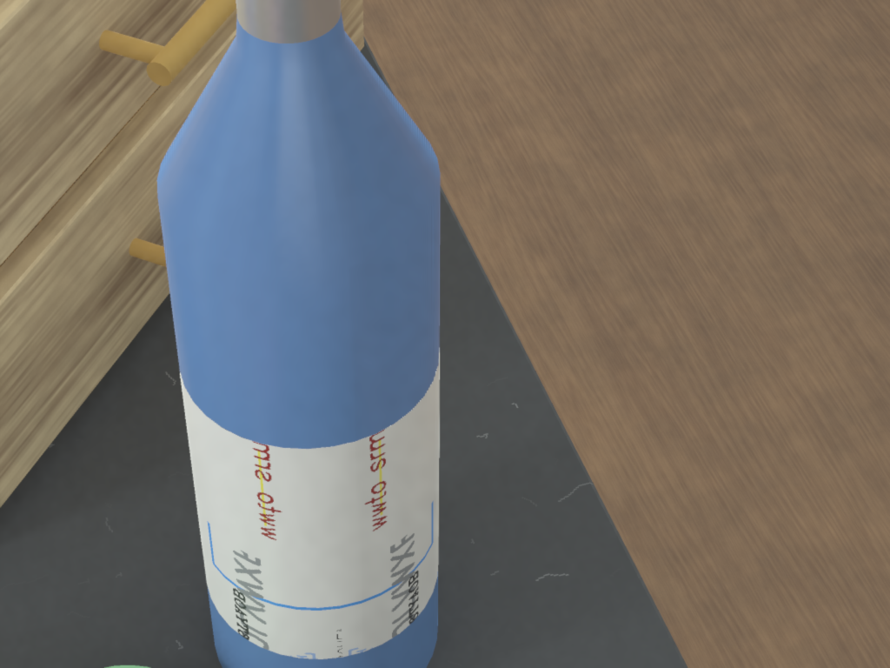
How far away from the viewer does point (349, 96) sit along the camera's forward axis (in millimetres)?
583

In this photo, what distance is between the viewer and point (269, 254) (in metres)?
0.590

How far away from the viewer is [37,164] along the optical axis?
0.756 m

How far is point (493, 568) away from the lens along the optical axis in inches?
31.80

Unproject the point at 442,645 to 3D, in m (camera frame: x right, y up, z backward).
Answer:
(-0.001, -0.122, -0.781)

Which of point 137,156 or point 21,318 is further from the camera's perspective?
point 137,156

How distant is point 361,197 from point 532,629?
0.846 ft

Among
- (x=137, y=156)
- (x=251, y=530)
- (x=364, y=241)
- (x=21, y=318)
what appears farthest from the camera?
(x=137, y=156)

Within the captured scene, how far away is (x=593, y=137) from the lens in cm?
195.0

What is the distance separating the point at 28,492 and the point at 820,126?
128.2 centimetres

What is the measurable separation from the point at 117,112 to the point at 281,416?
8.58 inches

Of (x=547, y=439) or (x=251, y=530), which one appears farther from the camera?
(x=547, y=439)

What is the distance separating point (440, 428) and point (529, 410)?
0.133 ft

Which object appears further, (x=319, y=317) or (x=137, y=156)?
(x=137, y=156)

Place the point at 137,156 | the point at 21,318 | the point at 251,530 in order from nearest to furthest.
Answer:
1. the point at 251,530
2. the point at 21,318
3. the point at 137,156

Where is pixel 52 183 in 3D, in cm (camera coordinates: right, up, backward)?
(-15.1, 5.8, -77.1)

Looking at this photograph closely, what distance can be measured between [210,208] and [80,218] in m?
0.221

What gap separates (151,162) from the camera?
2.769 feet

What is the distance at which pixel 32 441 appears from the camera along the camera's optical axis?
2.688 ft

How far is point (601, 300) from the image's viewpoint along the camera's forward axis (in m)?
1.790

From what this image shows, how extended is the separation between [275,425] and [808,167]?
53.41 inches

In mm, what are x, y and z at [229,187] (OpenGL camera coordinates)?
(-63, 43, -588)

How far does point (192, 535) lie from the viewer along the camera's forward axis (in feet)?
2.687
